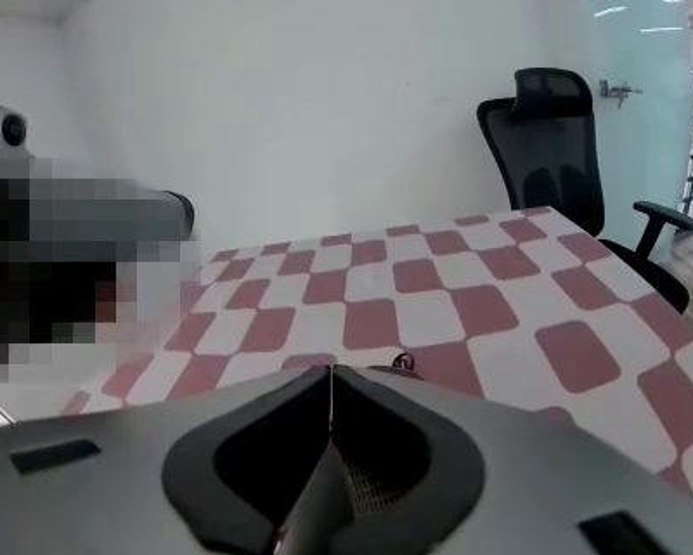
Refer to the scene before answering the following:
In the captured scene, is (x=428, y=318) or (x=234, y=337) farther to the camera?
(x=234, y=337)

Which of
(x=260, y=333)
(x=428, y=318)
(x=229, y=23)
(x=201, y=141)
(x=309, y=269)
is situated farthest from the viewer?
(x=201, y=141)

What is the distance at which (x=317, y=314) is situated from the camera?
0.355m

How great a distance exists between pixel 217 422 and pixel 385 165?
1025 millimetres

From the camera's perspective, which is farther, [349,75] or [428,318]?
[349,75]

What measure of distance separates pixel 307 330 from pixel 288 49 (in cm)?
97.3

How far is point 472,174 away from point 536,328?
2.897 ft

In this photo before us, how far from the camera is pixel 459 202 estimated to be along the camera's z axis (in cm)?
101.0

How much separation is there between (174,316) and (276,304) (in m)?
0.197

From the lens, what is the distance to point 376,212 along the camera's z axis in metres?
1.058

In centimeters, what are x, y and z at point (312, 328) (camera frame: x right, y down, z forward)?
(-4.3, 6.6, 33.5)

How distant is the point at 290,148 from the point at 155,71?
705mm

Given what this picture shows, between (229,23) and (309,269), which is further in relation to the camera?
(229,23)

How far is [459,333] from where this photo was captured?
28.0 centimetres

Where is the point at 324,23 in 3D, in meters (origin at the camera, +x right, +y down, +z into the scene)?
(-0.065, -0.884, 0.660)

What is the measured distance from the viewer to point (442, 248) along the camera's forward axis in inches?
16.85

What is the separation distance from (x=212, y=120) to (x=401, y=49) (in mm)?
787

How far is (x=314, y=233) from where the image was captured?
1.122 meters

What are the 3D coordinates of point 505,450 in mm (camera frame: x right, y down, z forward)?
(34, 38, 48)

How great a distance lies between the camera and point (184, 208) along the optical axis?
0.094 m

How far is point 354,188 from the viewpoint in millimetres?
1005

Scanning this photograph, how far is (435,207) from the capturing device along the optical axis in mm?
1031

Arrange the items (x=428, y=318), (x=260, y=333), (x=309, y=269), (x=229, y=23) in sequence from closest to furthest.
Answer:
(x=428, y=318) < (x=260, y=333) < (x=309, y=269) < (x=229, y=23)
